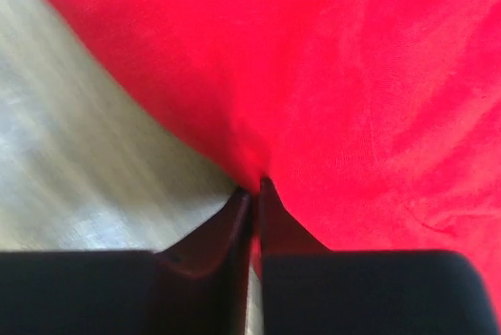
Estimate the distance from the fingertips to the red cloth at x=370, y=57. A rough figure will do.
The distance separating the red cloth at x=370, y=57 from the fingertips is 7 centimetres.
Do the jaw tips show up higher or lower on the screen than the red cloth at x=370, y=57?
In the 2D image, the jaw tips appear lower than the red cloth at x=370, y=57.
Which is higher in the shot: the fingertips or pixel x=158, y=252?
The fingertips are higher in the shot.
